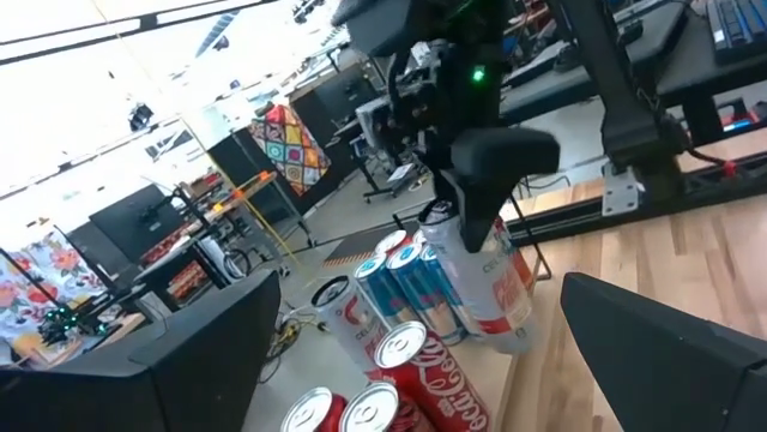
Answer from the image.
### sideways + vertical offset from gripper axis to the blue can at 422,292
right by 3.2 centimetres, down by 19.0 centimetres

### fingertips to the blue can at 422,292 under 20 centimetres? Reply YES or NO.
NO

